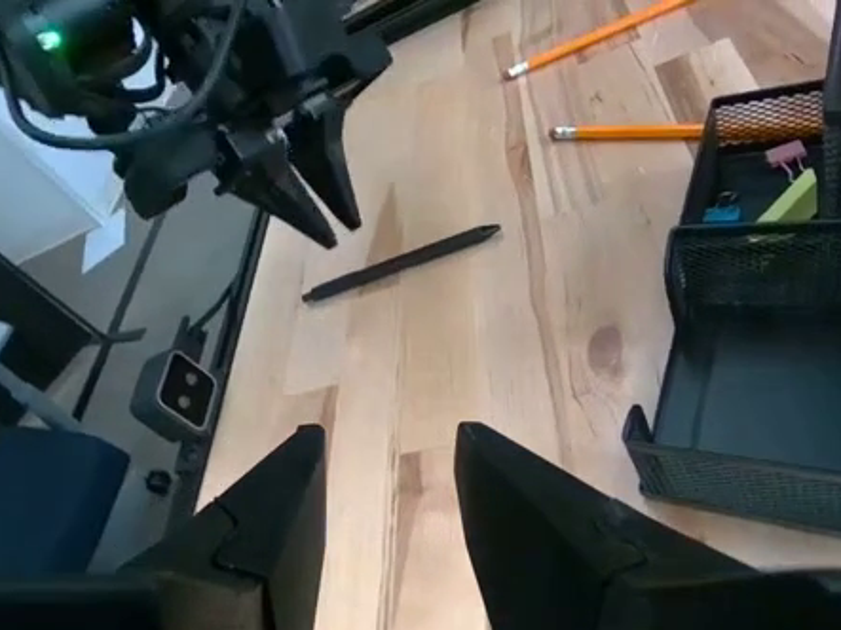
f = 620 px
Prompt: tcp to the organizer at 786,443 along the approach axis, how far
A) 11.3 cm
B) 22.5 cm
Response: A

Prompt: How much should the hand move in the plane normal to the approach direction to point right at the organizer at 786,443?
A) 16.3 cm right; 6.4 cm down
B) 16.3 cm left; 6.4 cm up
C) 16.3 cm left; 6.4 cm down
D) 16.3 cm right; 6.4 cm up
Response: A

